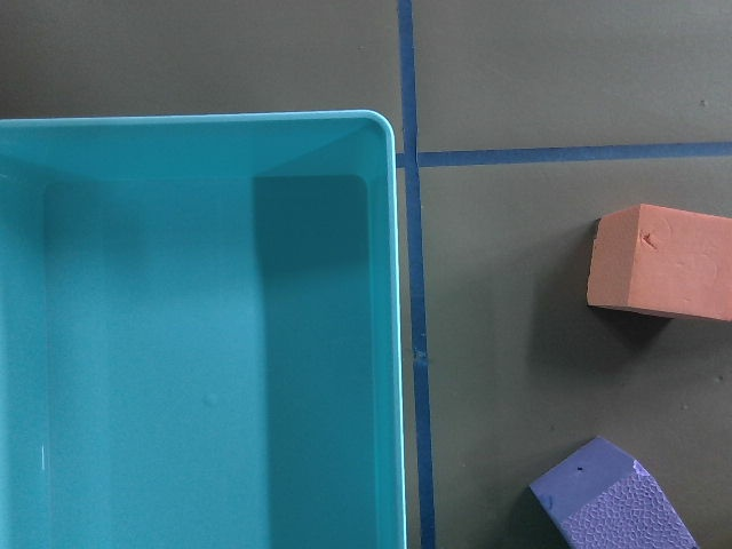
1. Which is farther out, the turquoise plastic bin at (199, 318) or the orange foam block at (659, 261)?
The turquoise plastic bin.
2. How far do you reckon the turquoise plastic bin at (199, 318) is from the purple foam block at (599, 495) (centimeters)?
27.4 centimeters.
